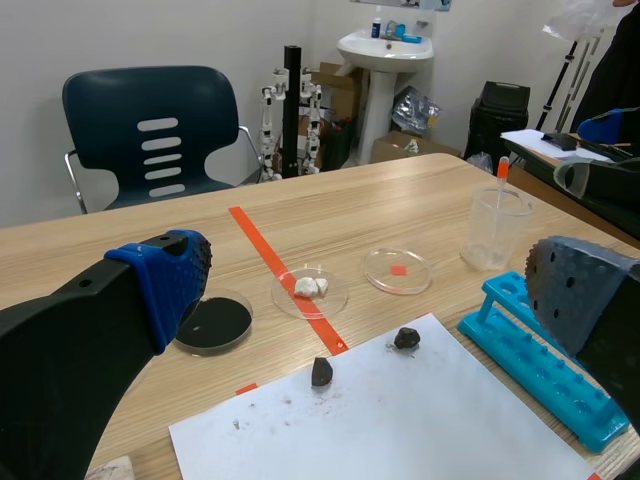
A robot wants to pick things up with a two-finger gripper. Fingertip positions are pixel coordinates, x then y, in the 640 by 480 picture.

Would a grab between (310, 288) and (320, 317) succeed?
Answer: No

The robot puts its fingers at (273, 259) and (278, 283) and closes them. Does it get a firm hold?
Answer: No

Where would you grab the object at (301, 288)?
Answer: [[288, 293], [331, 284]]

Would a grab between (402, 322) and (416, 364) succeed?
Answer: Yes

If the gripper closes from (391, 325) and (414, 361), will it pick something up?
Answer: Yes

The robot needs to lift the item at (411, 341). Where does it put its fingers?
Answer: [[396, 320], [416, 366]]

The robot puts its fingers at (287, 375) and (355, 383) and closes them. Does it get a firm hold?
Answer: Yes

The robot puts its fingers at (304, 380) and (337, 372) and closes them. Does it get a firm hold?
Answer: Yes

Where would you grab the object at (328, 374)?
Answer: [[300, 374], [343, 380]]

